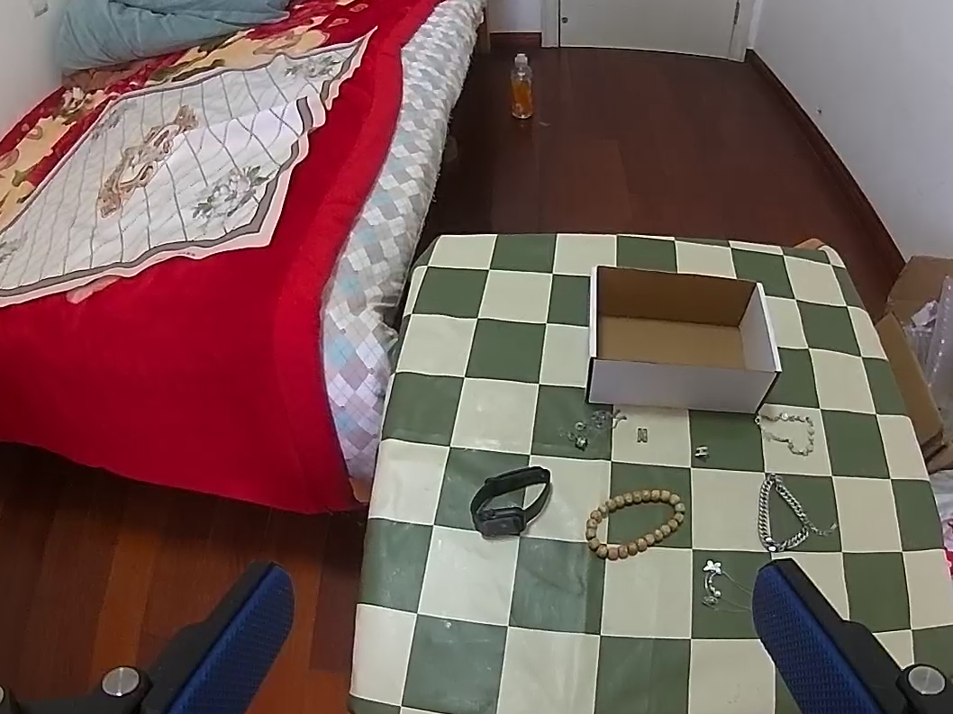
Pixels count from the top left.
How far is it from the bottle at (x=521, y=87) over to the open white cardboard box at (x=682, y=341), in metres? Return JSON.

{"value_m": 1.423}

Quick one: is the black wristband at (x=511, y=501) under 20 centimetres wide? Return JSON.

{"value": true}

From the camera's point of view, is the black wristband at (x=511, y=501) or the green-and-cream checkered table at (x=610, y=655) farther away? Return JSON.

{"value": "black wristband"}

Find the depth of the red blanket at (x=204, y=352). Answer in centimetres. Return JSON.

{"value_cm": 55.5}

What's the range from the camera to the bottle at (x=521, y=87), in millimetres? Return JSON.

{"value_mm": 1609}

